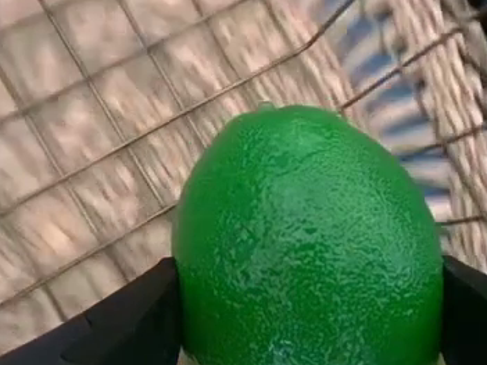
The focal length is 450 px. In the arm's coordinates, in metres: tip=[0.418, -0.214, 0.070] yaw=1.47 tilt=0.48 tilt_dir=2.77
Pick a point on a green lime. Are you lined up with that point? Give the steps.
Green lime: at (308, 264)
Going straight down, the gripper lands at: (303, 272)
Error right in the picture: about -0.005 m
Error up in the picture: about 0.003 m
Picture right, in the arm's axes = (cos(yaw), sin(yaw)) = (cos(1.47), sin(1.47)) = (0.101, 0.995)
Picture up, in the arm's axes = (-sin(yaw), cos(yaw)) = (-0.995, 0.101)
Move = error right * picture right + error up * picture up = -0.005 * (0.101, 0.995) + 0.003 * (-0.995, 0.101) = (-0.003, -0.005) m
Goal = tip + move = (0.418, -0.214) + (-0.003, -0.005) = (0.415, -0.219) m
Length of the move = sqrt((-0.003)^2 + (-0.005)^2) = 0.006 m
Lined up (within 0.02 m)? 0.006 < 0.02, so yes
